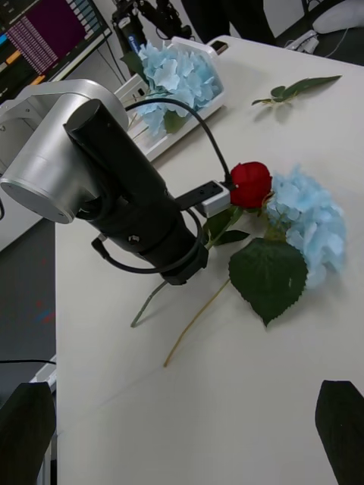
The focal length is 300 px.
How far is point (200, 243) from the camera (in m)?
0.358
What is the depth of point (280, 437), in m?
0.284
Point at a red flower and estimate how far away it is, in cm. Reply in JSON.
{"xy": [249, 183], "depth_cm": 38.6}
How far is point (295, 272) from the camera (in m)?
0.326
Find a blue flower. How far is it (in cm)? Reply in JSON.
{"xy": [308, 217], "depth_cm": 32.8}
